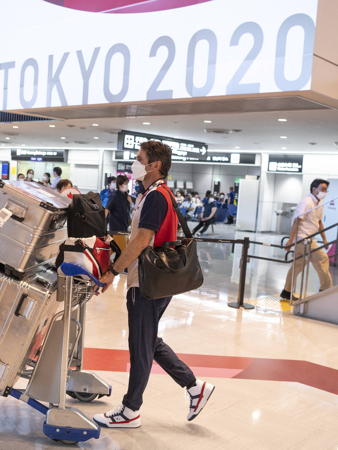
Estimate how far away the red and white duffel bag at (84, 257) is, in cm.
242.4
